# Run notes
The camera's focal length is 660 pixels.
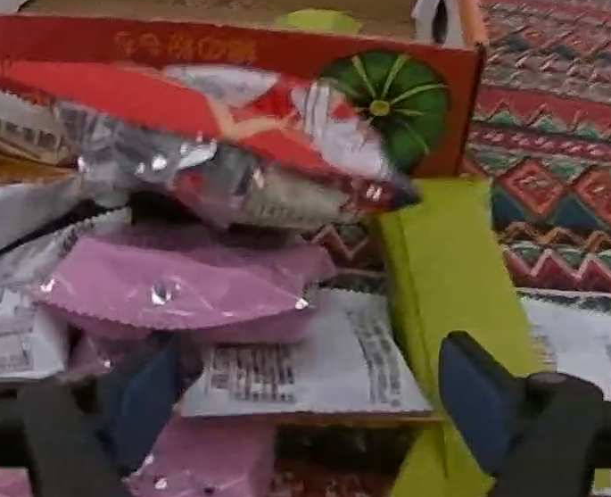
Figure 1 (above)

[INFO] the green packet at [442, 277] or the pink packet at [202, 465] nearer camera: pink packet
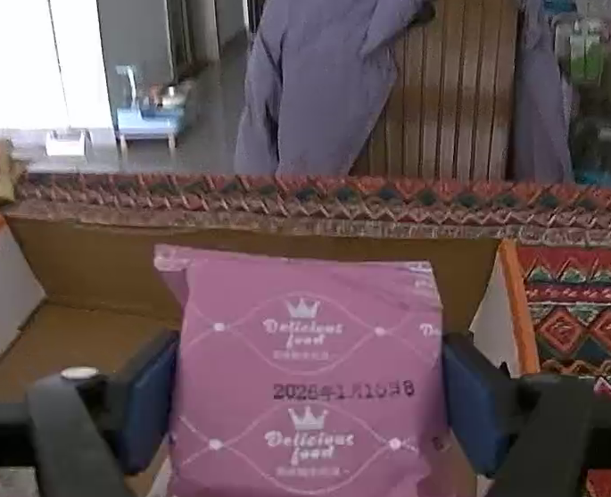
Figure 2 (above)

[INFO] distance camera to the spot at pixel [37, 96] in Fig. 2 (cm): 280.7
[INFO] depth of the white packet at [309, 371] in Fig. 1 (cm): 16.0
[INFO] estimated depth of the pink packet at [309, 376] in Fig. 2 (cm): 12.8
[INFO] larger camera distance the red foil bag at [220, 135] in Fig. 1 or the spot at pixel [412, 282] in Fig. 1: spot at pixel [412, 282] in Fig. 1
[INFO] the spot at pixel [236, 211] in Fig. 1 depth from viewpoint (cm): 16.1
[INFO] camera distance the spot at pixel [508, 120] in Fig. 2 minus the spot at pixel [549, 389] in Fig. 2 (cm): 98.9
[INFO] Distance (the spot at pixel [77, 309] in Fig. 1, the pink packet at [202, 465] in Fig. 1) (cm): 5.0
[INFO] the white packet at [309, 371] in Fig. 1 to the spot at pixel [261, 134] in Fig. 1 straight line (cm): 5.8
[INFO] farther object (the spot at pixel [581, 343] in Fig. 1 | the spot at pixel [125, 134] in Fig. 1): spot at pixel [581, 343] in Fig. 1
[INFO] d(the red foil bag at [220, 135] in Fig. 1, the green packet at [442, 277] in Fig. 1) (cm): 8.8
